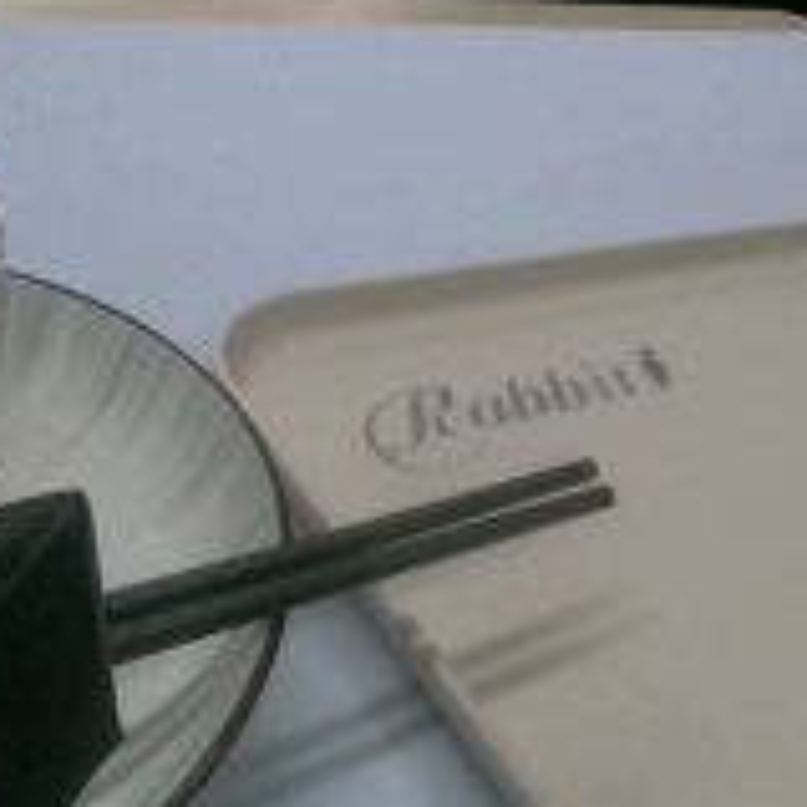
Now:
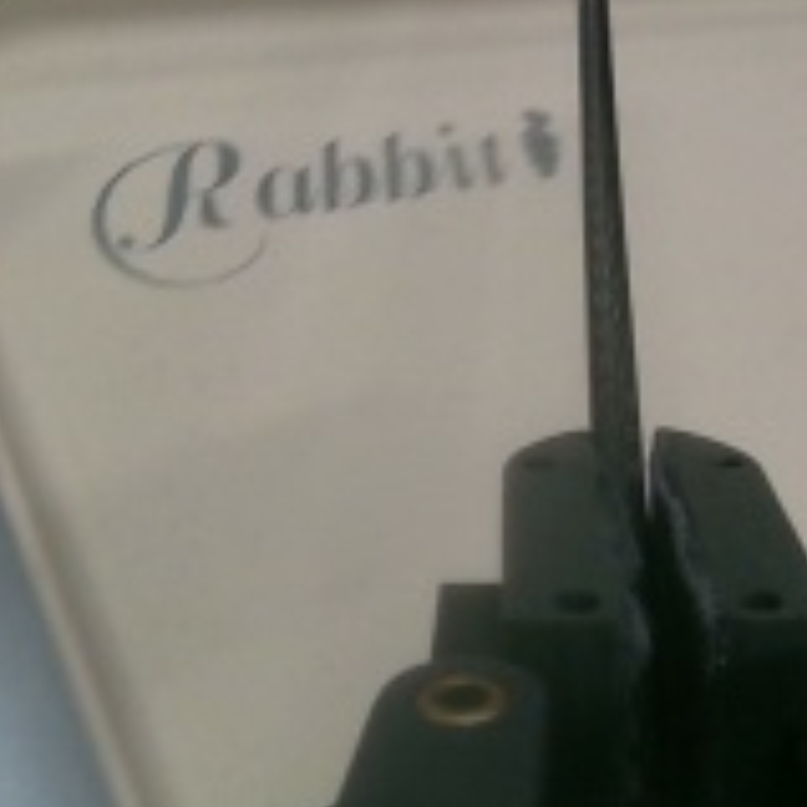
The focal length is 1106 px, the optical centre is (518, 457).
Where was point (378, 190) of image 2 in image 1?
[550, 405]
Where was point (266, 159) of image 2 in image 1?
[469, 393]
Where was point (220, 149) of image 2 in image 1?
[437, 390]
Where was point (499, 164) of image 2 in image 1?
[629, 383]
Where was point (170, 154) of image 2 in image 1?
[405, 396]
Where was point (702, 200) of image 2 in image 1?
[780, 391]
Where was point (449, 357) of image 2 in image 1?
[628, 501]
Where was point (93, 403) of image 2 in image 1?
hidden
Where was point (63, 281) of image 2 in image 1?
[357, 475]
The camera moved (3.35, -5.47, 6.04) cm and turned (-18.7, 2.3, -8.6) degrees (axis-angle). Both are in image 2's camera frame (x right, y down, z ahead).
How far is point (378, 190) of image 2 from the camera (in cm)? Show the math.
Match in image 1: (550, 405)
Lens distortion: small
With the camera's turn undone = (550, 405) rotated by (18.7, -2.3, 8.6) degrees = (543, 28)
Parallax in x = 543 - 378 = 165 px
Pixels from centre = 543 - 518 = 25 px
Depth = (focal length × move right - pixels from centre × move ahead) / parallax = (1106 × 3.35 - 25 × 6.04) / 165 = (3705.1 - 151) / 165 = 3554.1 / 165 = 21.5 cm
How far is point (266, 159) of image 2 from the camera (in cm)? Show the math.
Match in image 1: (469, 393)
Lens distortion: small
With the camera's turn undone = (469, 393) rotated by (18.7, -2.3, 8.6) degrees = (458, 0)
Parallax in x = 458 - 266 = 192 px
Pixels from centre = 458 - 518 = -60 px
Depth = (focal length × move right - pixels from centre × move ahead) / parallax = (1106 × 3.35 - (-60) × 6.04) / 192 = (3705.1 - (-362.4)) / 192 = 4067.5 / 192 = 21.2 cm
